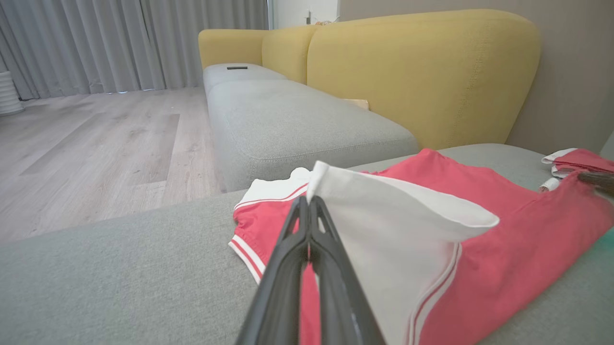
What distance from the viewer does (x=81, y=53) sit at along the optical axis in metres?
2.55

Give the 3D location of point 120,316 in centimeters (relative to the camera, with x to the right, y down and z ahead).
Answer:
(-15.0, 10.8, 18.1)

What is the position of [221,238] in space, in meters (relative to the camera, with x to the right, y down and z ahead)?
(-0.094, 0.062, 0.258)

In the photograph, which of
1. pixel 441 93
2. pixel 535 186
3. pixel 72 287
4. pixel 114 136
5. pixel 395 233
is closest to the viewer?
pixel 395 233

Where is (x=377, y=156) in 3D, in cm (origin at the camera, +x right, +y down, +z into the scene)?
(19.5, -7.2, 64.4)

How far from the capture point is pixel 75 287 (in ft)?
0.67

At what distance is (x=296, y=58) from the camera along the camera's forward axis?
5.234ft

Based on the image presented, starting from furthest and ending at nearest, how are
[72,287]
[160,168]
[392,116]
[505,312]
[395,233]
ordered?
[160,168] → [392,116] → [72,287] → [505,312] → [395,233]

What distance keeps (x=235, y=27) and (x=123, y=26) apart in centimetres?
129.2

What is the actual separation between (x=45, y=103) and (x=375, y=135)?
3536mm

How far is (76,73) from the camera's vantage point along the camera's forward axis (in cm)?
263.5

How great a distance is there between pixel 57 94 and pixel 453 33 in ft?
13.12

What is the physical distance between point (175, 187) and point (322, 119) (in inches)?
29.38

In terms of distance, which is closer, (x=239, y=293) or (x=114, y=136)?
(x=239, y=293)

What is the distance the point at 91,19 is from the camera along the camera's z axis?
246.4cm

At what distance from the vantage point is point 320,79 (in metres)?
1.36

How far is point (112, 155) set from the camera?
1306mm

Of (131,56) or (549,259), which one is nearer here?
(549,259)

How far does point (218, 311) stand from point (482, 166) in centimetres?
44.4

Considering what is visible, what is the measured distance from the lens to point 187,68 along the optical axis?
307.5 centimetres

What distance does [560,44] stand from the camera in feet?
2.01

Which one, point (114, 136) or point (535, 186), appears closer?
point (535, 186)

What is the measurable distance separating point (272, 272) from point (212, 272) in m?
0.18
